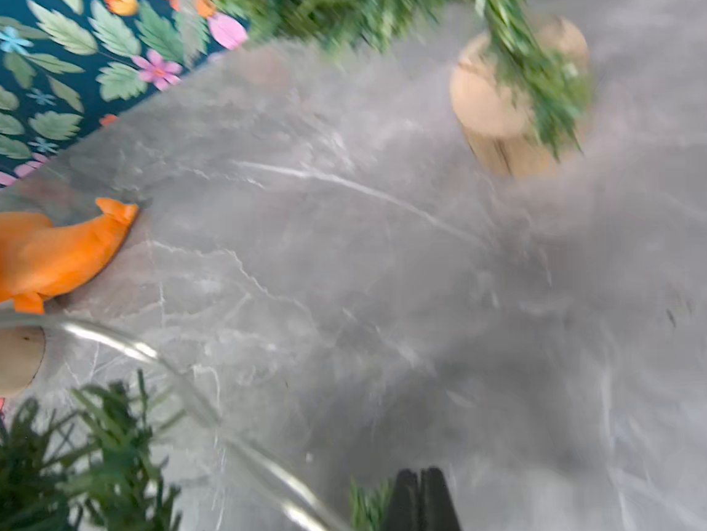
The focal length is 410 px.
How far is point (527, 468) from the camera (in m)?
0.245
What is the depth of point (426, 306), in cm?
30.6
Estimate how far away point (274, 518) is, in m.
0.304
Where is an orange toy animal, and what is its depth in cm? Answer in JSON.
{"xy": [18, 259], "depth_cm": 44.9}
